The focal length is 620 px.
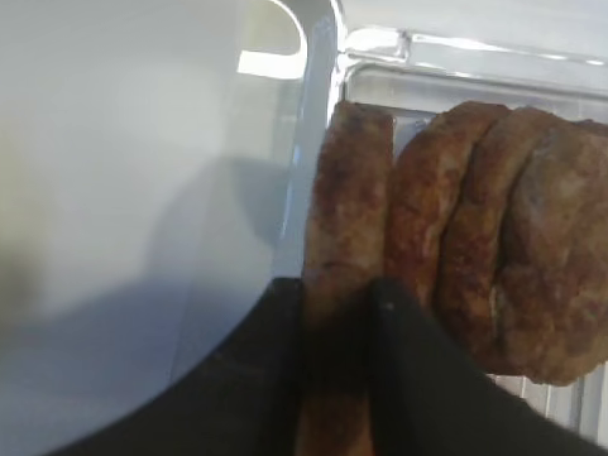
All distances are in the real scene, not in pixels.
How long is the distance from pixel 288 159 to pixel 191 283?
2.21 inches

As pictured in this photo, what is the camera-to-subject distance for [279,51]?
216 millimetres

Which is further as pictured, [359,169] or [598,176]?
[598,176]

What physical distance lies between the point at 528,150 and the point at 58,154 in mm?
153

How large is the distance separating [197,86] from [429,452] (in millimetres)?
176

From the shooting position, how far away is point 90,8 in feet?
0.682

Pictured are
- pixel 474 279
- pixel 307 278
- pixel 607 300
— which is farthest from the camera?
pixel 607 300

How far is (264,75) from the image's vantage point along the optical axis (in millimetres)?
216

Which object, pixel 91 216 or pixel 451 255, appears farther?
pixel 91 216

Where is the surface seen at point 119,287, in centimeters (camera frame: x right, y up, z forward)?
(-6.4, -2.0, 22.1)

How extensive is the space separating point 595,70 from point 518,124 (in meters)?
0.069

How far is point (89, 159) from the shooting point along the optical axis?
0.703 ft

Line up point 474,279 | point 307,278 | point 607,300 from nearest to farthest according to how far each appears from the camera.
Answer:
1. point 307,278
2. point 474,279
3. point 607,300

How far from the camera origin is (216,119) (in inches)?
8.54

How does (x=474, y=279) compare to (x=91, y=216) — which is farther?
(x=91, y=216)

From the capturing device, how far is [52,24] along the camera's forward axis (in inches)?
8.16

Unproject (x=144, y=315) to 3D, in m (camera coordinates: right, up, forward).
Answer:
(-0.056, -0.030, 0.223)

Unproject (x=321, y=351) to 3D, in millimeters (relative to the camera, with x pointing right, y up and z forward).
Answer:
(3, -24, 119)

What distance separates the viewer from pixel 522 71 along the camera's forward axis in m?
0.228

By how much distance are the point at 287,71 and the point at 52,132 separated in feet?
0.268

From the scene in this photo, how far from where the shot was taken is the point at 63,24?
208 millimetres

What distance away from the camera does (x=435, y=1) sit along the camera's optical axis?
0.221m

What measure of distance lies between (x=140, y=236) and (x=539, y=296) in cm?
13.3
